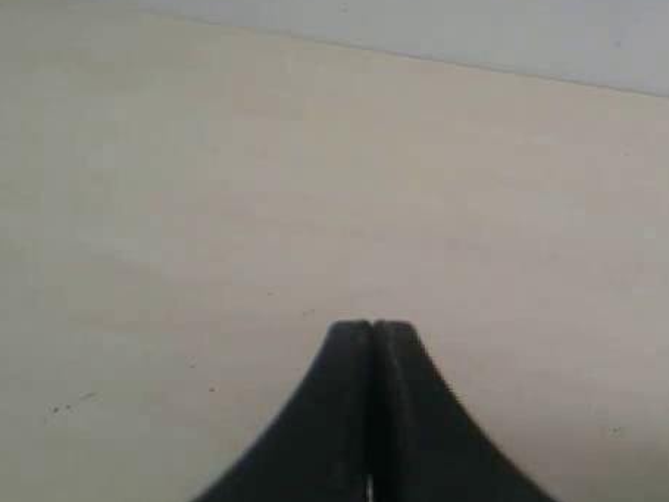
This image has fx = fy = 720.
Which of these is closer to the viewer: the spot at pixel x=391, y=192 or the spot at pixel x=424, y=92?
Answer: The spot at pixel x=391, y=192
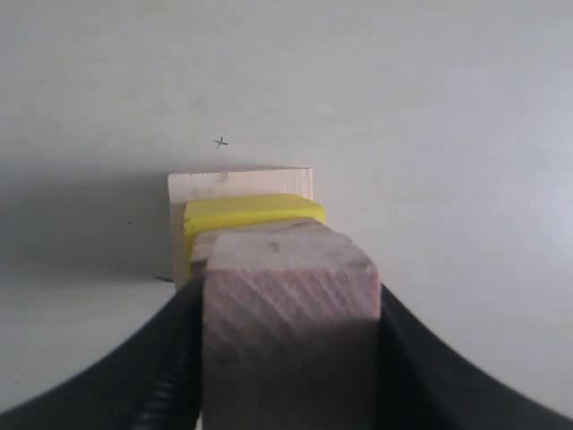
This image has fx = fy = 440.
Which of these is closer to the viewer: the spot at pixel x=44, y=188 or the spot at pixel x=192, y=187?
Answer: The spot at pixel x=192, y=187
